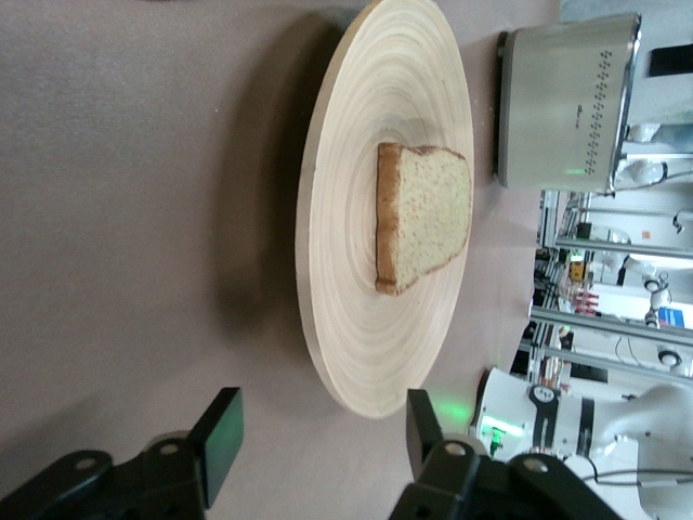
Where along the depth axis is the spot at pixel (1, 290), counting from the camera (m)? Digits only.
0.13
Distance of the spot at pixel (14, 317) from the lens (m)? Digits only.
0.14
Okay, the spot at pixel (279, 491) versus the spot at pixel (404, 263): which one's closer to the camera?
spot at pixel (279, 491)
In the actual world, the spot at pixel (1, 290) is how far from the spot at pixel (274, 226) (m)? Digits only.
0.13
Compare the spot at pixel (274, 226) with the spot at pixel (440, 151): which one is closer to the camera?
spot at pixel (274, 226)
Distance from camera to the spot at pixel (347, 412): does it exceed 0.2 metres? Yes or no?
Yes.
